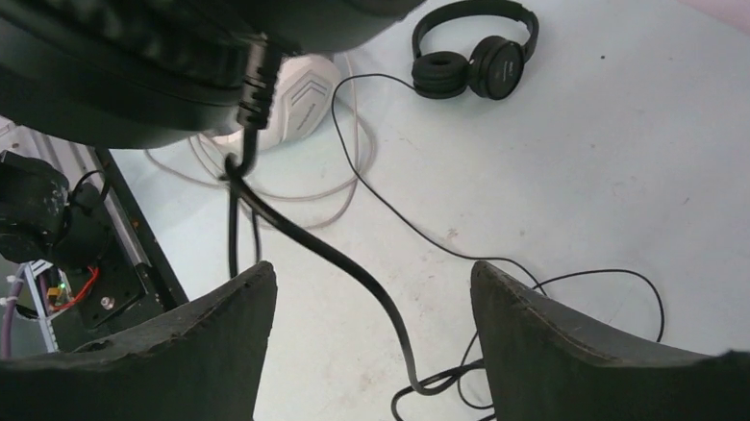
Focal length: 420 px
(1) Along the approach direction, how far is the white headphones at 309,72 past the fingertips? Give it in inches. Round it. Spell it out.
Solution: thirteen inches
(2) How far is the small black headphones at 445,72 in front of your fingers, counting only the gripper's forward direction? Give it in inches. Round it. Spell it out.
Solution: fourteen inches
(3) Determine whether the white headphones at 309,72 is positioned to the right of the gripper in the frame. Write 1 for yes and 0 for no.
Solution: 0
